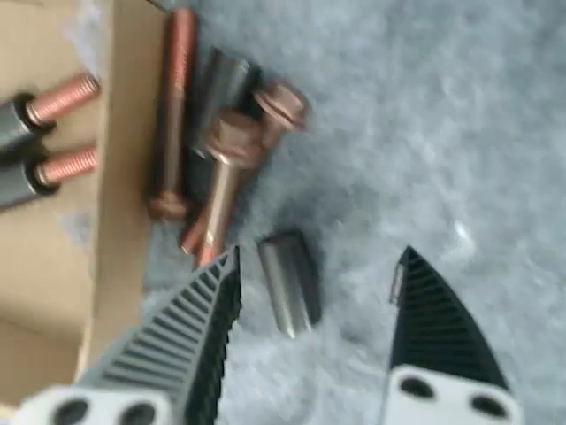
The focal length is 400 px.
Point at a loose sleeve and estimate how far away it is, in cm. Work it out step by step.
Position in the image: (290, 283)
Edges: (280, 232), (305, 329)
Size in pixels = sqrt((305 - 280)^2 + (329 - 232)^2) = 100 px
Actual size ≈ 3.9 cm
Distance from the camera = focal length * actual size / size in pixels = 400 * 3.9 / 100 = 15.6 cm
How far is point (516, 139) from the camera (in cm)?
13.0
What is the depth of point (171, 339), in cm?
8.8
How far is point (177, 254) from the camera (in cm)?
16.8
